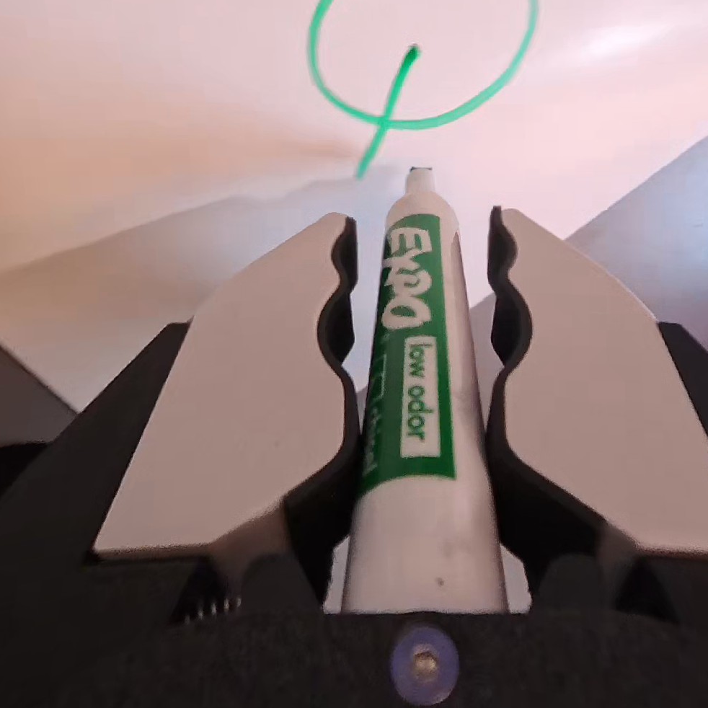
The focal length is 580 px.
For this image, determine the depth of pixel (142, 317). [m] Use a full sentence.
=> The distance from the camera to pixel (142, 317) is 0.181 metres.
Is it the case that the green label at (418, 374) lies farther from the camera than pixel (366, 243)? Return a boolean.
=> False
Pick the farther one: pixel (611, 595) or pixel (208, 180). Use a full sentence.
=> Depth comparison of pixel (611, 595) and pixel (208, 180): the farther is pixel (208, 180).
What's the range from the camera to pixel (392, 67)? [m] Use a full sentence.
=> From the viewpoint of this photo, pixel (392, 67) is 0.151 metres away.
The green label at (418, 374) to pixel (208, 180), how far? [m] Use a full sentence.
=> The green label at (418, 374) and pixel (208, 180) are 0.107 metres apart.
